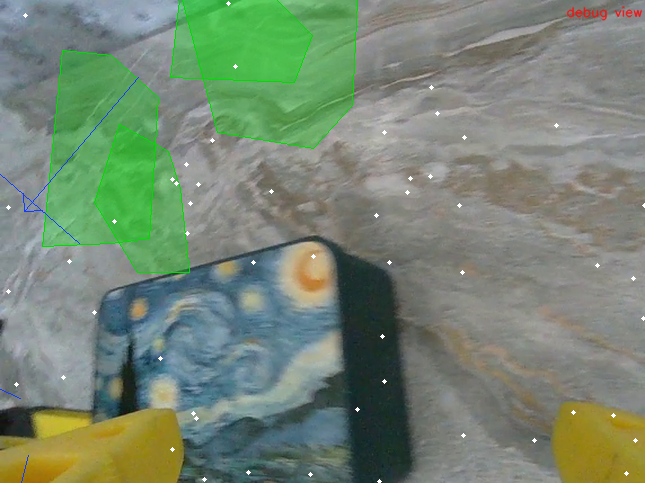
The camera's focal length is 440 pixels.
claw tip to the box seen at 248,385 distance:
13 cm.
